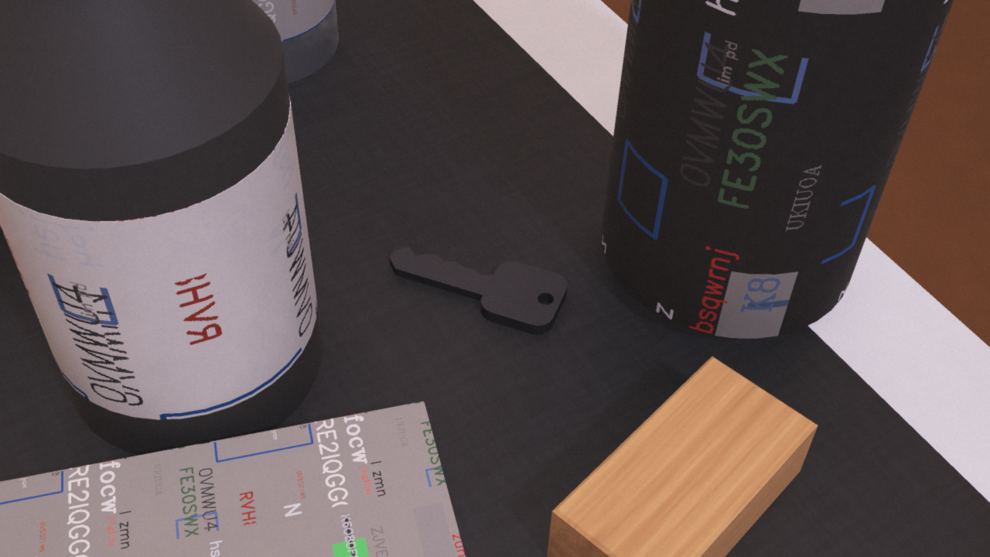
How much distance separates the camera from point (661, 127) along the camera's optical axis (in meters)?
0.237

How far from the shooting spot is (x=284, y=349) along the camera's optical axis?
0.241 m

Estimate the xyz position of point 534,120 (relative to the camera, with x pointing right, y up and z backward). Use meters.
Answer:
(0.012, 0.046, -0.330)

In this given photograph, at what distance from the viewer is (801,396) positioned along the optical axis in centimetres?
26.4

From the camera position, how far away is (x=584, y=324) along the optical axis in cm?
27.7

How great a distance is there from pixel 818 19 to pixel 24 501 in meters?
0.178

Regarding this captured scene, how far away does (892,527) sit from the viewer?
24.0 centimetres

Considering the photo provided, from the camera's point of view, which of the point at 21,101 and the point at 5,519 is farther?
the point at 5,519

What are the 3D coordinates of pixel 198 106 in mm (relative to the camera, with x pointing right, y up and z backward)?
(-50, 29, -190)

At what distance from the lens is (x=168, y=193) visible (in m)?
0.194

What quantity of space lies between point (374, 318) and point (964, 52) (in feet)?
4.966

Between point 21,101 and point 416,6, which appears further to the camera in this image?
point 416,6

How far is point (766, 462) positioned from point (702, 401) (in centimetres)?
1.8

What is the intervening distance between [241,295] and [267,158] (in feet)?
0.096

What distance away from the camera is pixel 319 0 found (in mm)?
330

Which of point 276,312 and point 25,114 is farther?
point 276,312

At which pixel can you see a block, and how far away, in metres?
(687, 474), 0.226 metres

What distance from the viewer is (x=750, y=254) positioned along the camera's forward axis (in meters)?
0.247
